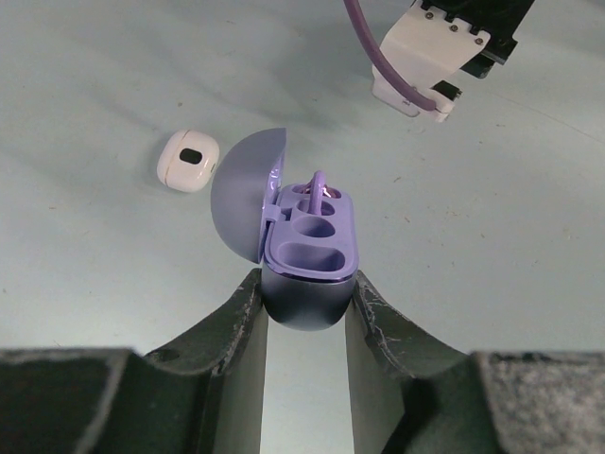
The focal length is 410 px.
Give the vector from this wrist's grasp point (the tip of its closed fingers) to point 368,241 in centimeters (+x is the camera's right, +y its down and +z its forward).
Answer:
(5.1, -0.7, 18.5)

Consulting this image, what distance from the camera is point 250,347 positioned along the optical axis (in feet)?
0.27

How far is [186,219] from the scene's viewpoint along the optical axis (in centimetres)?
35.0

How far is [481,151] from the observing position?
1.162 ft

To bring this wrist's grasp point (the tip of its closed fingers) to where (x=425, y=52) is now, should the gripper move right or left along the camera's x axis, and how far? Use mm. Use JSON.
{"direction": "right", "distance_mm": 81}

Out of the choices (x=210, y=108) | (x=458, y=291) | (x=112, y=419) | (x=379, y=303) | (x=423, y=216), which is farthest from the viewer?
(x=210, y=108)

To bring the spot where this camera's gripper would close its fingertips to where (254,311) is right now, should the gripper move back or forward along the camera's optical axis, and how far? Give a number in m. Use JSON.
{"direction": "back", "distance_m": 0.044}

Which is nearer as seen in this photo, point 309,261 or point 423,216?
point 309,261

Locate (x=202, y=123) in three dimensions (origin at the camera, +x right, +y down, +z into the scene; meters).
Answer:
(-0.092, -0.096, 0.379)

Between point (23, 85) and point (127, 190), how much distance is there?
0.547 feet

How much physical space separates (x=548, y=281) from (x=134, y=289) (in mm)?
332

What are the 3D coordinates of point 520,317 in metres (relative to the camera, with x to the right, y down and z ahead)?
(0.169, 0.070, 0.307)

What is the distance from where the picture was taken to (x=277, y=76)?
0.39 metres

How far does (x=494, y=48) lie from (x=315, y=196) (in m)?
0.22

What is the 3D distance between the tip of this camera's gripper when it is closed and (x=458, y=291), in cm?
20.9

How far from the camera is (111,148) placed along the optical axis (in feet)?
1.24

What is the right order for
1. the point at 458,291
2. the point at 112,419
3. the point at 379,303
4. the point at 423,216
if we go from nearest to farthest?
1. the point at 112,419
2. the point at 379,303
3. the point at 458,291
4. the point at 423,216

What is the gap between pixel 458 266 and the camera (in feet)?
1.06

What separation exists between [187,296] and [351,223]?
232mm

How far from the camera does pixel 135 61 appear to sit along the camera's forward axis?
40.7 cm

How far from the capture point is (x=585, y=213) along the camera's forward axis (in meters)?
0.33

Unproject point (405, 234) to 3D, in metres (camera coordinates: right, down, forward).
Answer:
(0.085, 0.006, 0.334)

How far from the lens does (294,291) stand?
0.363ft

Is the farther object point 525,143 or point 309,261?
point 525,143

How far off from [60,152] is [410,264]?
1.077 ft

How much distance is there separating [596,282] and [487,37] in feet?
0.68

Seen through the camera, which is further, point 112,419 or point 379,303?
point 379,303
